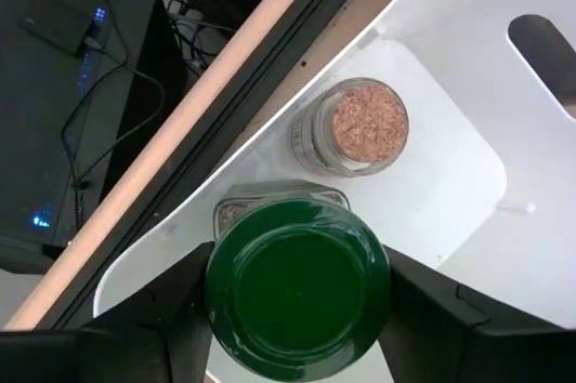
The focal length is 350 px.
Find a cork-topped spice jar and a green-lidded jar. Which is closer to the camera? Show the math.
Cork-topped spice jar: pixel (349, 134), depth ≈ 13.0 cm
Green-lidded jar: pixel (298, 276), depth ≈ 7.8 cm
Compare the depths: 7.8 < 13.0
Closer: green-lidded jar
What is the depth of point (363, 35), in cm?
13.2
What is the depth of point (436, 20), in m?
0.159
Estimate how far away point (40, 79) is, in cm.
51.0
